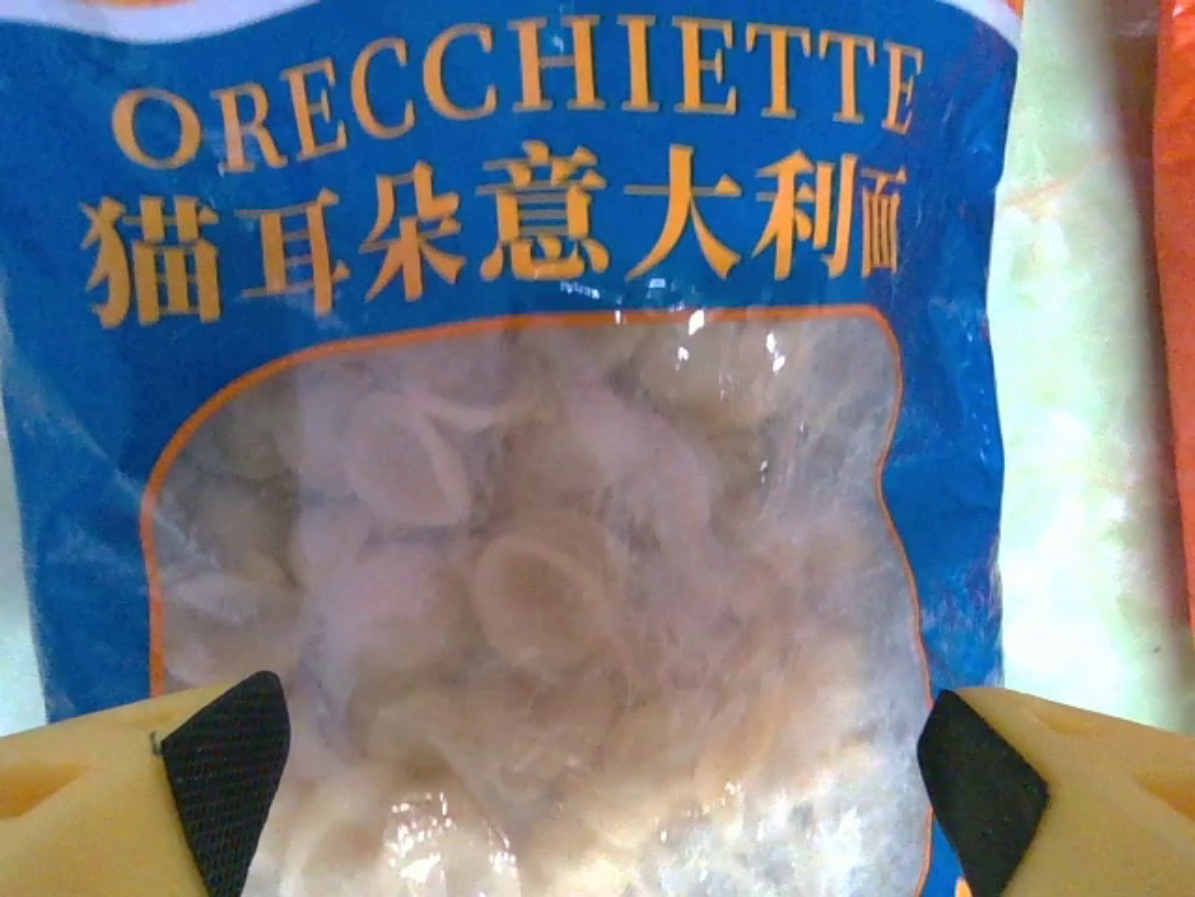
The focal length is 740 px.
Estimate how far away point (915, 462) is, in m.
0.127
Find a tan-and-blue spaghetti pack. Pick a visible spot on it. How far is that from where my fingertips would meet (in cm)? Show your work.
Where the fingertips would meet: at (605, 677), depth ≈ 9.5 cm
Tan-and-blue spaghetti pack: at (499, 372), depth ≈ 10.0 cm
Ahead = object depth - fingertip depth = 10.0 - 9.5 = 0.5 cm
Right of the fingertips ≈ -1.4 cm
Down from the fingertips ≈ -4.0 cm
Straight-line distance = √(ahead² + right² + down²) = √(0.5² + (-1.4)² + (-4.0)²) = 4.3 cm
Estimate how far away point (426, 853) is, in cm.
10.7
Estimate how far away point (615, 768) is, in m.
0.110
